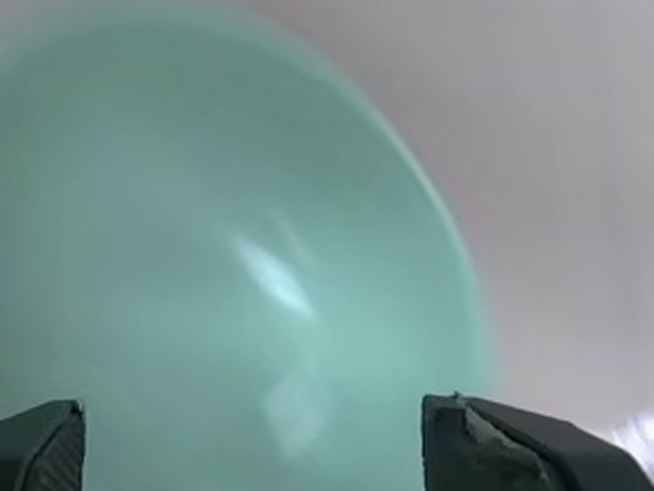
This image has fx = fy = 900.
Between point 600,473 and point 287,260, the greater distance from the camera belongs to point 287,260.
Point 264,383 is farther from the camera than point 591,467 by 15 cm.
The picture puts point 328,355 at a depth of 24 cm.
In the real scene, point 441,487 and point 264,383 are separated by 13 cm, point to point.
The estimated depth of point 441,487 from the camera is 10 cm.
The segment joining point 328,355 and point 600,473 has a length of 17 cm.
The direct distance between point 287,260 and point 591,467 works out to 17 cm.
